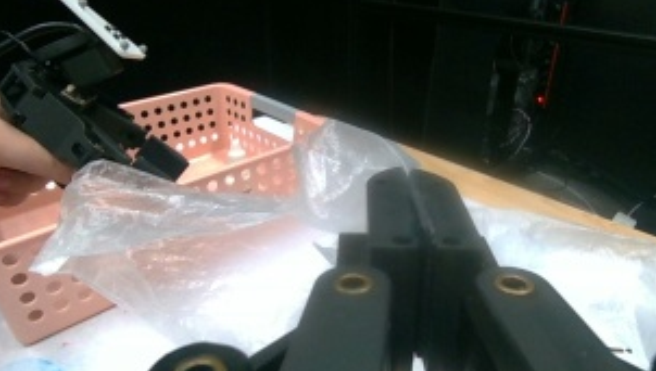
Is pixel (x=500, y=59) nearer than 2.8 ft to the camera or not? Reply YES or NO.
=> NO
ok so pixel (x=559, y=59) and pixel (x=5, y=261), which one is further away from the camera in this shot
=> pixel (x=559, y=59)
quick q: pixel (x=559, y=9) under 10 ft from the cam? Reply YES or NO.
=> YES
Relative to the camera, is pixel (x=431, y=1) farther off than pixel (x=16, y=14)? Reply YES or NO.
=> YES
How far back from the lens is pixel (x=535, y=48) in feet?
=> 5.8 ft
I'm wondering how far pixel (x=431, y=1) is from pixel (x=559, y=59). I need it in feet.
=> 2.2 ft
